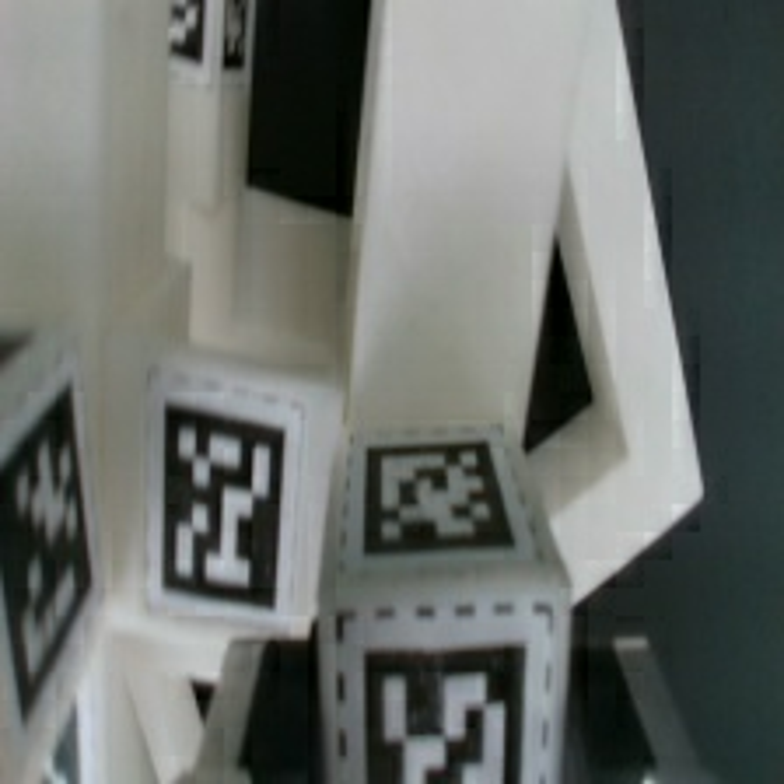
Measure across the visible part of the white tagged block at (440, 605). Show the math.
Real size ≈ 3.0 cm
Edges: (323, 605), (568, 605)
Size in pixels = 568 - 323 = 245 px
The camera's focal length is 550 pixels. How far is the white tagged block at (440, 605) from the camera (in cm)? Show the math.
Depth = focal length * real size / size in pixels = 550 * 3.0 / 245 = 6.7 cm
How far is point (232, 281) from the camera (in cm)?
18.4
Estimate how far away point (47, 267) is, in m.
0.092
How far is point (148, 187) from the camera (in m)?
0.113
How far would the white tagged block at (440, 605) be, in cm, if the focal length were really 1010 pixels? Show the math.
Depth = focal length * real size / size in pixels = 1010 * 3.0 / 245 = 12.4 cm
